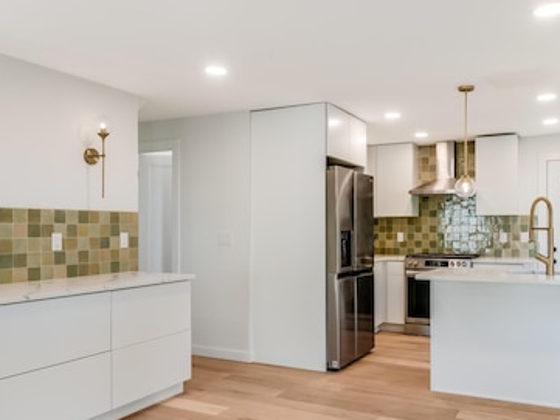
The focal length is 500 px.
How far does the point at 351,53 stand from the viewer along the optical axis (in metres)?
3.10

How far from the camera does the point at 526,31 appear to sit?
8.83 ft

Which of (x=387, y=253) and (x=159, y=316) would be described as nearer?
(x=159, y=316)

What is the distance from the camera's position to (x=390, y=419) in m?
3.12

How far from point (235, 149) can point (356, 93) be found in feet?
4.32

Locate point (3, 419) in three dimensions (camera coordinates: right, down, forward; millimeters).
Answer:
(-1368, 1048, 2548)

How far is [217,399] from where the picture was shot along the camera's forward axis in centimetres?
359

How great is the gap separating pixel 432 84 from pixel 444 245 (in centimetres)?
307

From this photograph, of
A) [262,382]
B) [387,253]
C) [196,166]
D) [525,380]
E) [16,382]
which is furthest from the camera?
[387,253]

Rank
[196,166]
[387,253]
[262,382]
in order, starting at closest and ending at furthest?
[262,382] → [196,166] → [387,253]

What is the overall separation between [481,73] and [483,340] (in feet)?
6.23

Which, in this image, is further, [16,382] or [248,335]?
[248,335]

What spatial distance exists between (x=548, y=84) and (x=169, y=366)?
11.3 feet

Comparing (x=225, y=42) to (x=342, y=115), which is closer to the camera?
(x=225, y=42)

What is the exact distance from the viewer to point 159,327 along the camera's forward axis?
3.46 meters

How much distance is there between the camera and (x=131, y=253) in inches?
159

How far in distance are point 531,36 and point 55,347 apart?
3151 millimetres

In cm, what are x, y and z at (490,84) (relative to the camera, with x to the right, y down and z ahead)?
(158, -94, 368)

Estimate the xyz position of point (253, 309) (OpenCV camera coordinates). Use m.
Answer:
(-0.23, 0.93, 4.62)

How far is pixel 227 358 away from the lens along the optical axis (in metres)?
4.72

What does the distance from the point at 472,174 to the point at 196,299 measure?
3617mm

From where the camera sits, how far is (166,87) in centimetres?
394

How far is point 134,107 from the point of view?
13.5 feet
